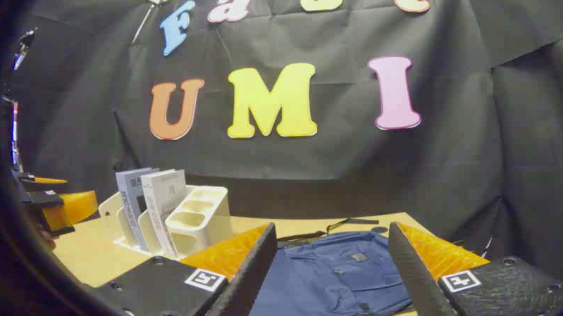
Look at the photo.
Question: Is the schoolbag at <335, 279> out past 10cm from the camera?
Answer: Yes.

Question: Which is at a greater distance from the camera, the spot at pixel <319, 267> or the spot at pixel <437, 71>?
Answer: The spot at pixel <437, 71>.

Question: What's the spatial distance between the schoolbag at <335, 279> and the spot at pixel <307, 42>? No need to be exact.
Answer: 92cm.

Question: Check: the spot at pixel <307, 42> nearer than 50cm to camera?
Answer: No.

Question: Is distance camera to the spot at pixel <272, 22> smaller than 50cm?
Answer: No.

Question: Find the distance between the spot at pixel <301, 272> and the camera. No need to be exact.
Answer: 40cm.

